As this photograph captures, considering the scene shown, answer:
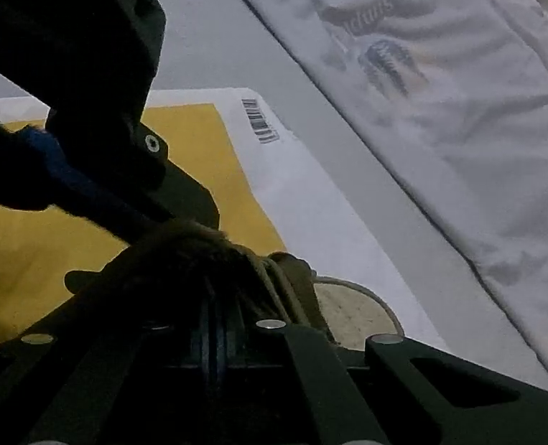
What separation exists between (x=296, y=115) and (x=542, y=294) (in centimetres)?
41.2

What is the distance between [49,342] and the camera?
0.080 metres

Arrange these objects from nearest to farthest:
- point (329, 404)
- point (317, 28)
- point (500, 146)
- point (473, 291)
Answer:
point (329, 404) → point (473, 291) → point (317, 28) → point (500, 146)

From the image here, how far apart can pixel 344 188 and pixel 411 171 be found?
0.507 ft

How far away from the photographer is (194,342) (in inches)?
3.68

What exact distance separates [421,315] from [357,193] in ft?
0.441

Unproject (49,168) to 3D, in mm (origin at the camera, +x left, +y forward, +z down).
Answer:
(57, 129, -13)

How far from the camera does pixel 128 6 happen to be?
3.78 inches

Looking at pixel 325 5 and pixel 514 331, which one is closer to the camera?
pixel 514 331

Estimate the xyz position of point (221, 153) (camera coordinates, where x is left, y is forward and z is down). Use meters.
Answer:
(0.031, 0.317, -0.041)

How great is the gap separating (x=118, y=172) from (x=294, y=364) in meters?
0.072

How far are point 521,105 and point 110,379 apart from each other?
780 mm

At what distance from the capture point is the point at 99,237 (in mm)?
233

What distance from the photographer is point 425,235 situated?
1.690ft

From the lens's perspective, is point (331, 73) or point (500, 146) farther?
point (500, 146)

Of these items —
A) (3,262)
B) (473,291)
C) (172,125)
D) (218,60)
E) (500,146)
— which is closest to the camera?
(3,262)

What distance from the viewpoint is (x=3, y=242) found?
194 mm

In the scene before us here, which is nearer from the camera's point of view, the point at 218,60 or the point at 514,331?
the point at 218,60

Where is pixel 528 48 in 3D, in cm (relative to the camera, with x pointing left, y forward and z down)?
(-43.2, 79.1, -27.5)

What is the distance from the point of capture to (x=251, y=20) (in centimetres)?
53.1

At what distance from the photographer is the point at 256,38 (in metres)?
0.507

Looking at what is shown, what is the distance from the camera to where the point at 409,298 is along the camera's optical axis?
14.35 inches

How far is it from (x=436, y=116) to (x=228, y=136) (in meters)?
0.436
